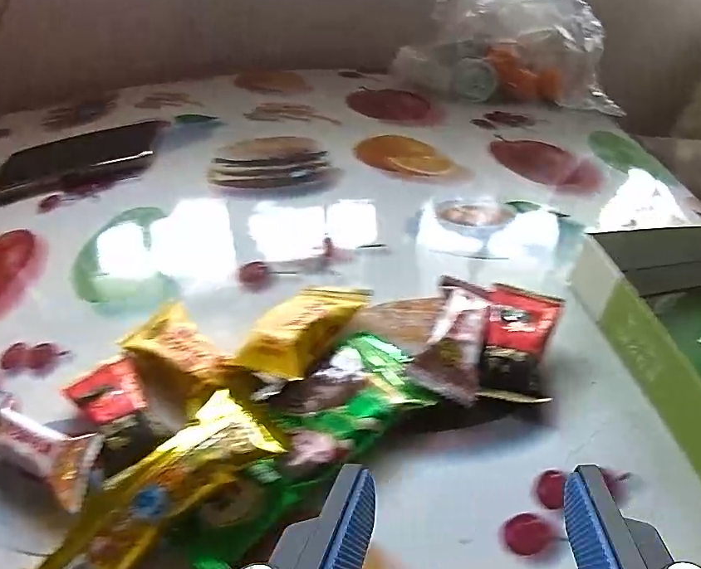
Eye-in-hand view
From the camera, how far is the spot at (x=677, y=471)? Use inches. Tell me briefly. From the lens, the spot at (x=677, y=471) is about 7.6 in away.
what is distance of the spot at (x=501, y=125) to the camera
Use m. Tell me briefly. The estimated depth of the spot at (x=501, y=125) from the camera is 0.463 m.
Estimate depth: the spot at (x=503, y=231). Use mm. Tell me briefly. The distance from the camera to the spot at (x=503, y=231) is 329 mm.
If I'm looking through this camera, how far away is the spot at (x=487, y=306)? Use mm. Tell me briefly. Relative to the camera, the spot at (x=487, y=306) sits at a depth of 251 mm.
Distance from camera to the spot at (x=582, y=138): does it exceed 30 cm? yes
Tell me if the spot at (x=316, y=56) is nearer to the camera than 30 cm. no
